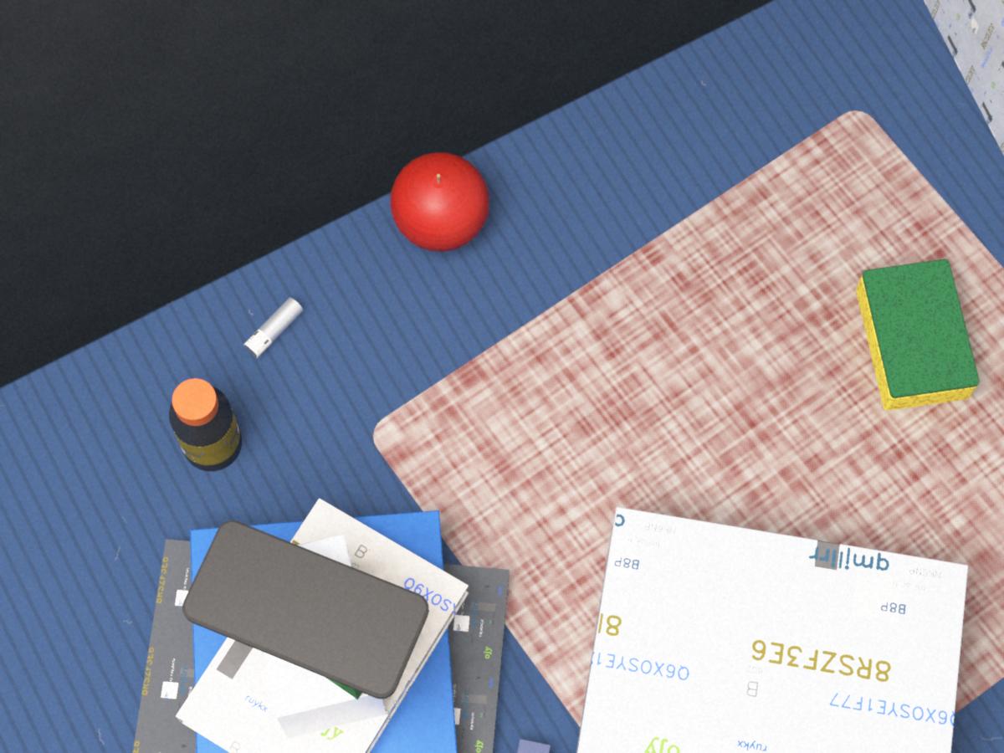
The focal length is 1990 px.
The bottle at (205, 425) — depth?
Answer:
Around 1.37 metres.
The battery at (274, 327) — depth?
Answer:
Around 1.47 metres.
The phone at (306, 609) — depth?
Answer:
Around 1.21 metres.
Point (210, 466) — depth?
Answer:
Around 1.43 metres.
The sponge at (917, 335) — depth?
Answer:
Around 1.45 metres.
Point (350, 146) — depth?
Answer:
Around 1.82 metres.
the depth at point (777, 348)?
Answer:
Roughly 1.48 metres from the viewpoint.
